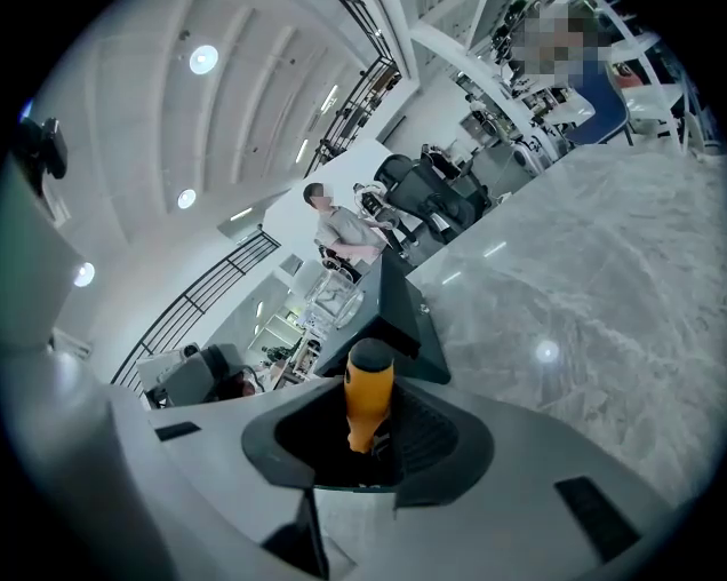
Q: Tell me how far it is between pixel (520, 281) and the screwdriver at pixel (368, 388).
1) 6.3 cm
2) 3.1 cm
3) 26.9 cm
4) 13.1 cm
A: 3
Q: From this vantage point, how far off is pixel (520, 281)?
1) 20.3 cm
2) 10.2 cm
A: 1
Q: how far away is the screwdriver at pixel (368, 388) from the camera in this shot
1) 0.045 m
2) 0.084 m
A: 2
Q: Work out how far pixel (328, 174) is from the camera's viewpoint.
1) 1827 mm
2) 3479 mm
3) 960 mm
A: 2
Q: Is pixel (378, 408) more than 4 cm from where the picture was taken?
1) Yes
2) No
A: 1
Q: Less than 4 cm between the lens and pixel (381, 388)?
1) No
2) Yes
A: 1
